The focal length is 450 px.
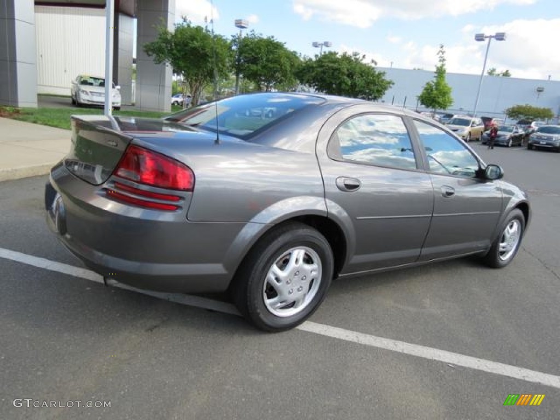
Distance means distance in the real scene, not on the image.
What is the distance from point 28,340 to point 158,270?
94cm

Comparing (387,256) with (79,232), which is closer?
(79,232)

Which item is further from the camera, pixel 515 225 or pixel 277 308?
pixel 515 225

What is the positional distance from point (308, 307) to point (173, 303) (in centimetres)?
100

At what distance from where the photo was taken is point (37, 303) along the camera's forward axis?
306cm

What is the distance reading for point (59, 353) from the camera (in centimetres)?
257

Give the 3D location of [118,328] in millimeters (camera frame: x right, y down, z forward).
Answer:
(-1044, 765, 2887)

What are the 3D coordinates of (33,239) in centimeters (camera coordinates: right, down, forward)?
(-232, 28, 420)

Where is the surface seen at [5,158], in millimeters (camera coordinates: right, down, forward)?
(-4335, -808, 7062)

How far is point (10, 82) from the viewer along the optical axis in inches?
582

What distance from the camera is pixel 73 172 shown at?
291 centimetres

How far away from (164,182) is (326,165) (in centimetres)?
110

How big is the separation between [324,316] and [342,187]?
1020 mm

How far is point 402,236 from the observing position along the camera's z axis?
3512 mm

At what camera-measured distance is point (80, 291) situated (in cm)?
328

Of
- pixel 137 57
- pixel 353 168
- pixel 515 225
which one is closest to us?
pixel 353 168

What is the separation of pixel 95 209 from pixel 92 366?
88cm

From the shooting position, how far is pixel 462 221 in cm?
399

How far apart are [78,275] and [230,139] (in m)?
1.74

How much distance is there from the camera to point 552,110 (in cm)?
6247

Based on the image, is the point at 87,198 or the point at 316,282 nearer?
the point at 87,198

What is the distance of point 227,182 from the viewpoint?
2545mm

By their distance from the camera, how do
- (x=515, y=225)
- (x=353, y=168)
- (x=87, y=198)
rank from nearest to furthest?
(x=87, y=198) → (x=353, y=168) → (x=515, y=225)
